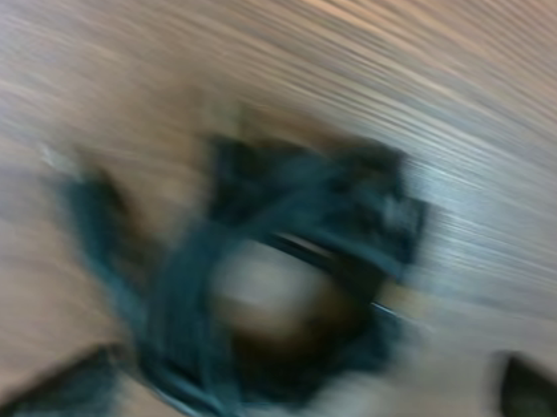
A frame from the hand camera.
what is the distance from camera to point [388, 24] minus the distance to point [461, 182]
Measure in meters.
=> Estimated -0.028 metres.
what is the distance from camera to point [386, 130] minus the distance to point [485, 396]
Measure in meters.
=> Estimated 0.059 metres.
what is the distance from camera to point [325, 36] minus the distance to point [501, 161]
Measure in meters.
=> Estimated -0.038 metres.
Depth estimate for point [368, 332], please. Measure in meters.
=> It's roughly 0.153 metres from the lens.
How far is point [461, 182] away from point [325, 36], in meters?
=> Approximately 0.079 metres.
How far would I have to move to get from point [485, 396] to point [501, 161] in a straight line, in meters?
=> 0.111 metres
